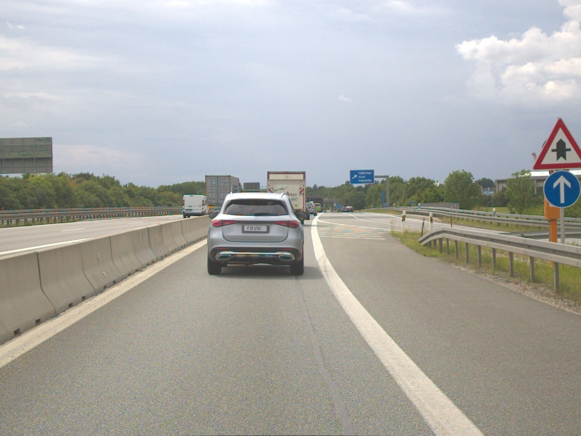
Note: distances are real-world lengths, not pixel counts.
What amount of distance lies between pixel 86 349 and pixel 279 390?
326cm

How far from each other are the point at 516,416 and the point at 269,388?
211 cm

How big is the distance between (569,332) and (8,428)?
307 inches

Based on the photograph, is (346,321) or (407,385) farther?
(346,321)

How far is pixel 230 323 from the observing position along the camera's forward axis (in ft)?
48.8

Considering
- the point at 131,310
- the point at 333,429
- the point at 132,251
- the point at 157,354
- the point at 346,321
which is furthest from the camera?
the point at 132,251

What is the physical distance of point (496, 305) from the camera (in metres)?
17.7

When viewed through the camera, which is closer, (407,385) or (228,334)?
(407,385)

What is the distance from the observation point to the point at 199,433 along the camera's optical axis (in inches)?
319

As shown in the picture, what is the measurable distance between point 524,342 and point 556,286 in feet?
27.8

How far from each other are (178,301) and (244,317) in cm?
261

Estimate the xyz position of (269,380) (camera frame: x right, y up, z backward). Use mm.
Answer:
(-174, -1331, -10253)

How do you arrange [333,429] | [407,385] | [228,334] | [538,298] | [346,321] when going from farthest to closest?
1. [538,298]
2. [346,321]
3. [228,334]
4. [407,385]
5. [333,429]

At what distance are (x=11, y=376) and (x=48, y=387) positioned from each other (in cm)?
79

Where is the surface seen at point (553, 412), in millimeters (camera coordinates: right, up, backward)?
(1873, -1378, -8897)

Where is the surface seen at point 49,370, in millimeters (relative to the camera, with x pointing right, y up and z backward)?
(-2104, -1314, -10817)

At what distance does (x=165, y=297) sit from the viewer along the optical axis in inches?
739

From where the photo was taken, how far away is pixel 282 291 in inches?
784

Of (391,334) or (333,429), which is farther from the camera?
(391,334)

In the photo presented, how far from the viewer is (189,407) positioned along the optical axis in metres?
9.04

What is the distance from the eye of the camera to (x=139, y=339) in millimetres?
13161

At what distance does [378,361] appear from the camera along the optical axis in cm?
1161

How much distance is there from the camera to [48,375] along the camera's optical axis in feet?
34.4
